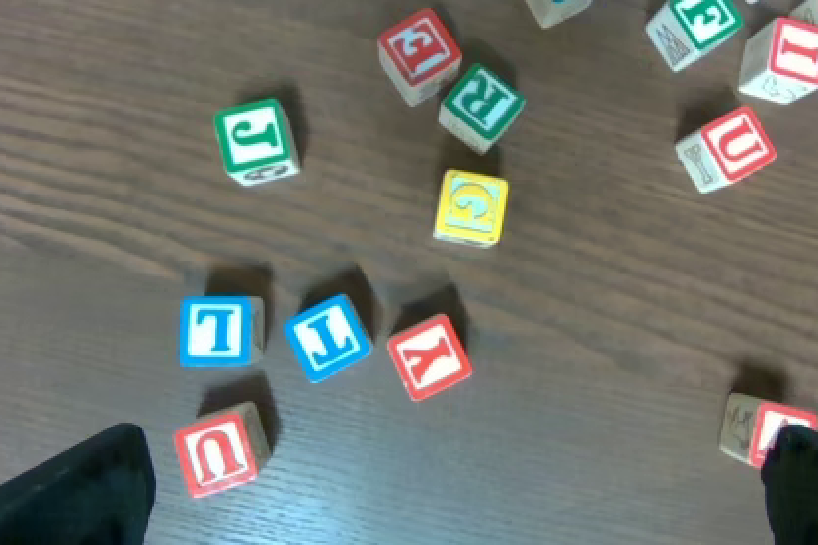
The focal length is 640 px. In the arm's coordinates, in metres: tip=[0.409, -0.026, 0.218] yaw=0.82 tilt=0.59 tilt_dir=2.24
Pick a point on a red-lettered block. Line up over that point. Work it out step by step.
Red-lettered block: at (429, 354)
Spot straight below the gripper: (406, 366)
Offset right in the image ≈ 0.010 m
Offset up in the image ≈ 0.005 m
Image right, in the arm's axes = (cos(yaw), sin(yaw)) = (cos(0.82), sin(0.82)) = (0.682, 0.731)
Image up, in the arm's axes = (-sin(yaw), cos(yaw)) = (-0.731, 0.682)
Move = offset right * image right + offset up * image up = 0.010 * (0.682, 0.731) + 0.005 * (-0.731, 0.682) = (0.003, 0.011) m
Target = tip + move = (0.409, -0.026) + (0.003, 0.011) = (0.412, -0.015) m
Length of the move = sqrt(0.003^2 + 0.011^2) = 0.011 m
Lined up before the move (within 0.02 m)? 0.011 < 0.02, so yes
